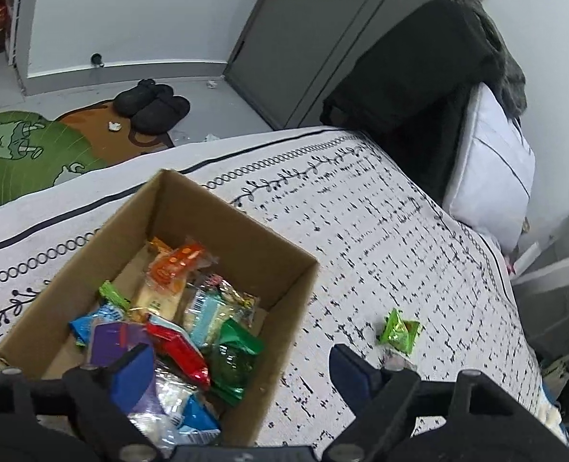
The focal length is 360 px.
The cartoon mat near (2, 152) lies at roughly 76.3 centimetres from the camera.
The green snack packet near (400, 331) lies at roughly 38.4 centimetres from the camera.
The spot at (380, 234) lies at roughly 50.8 centimetres from the camera.
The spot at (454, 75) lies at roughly 54.1 centimetres from the camera.
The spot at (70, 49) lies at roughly 94.7 centimetres from the camera.
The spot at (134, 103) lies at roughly 106.8 centimetres from the camera.
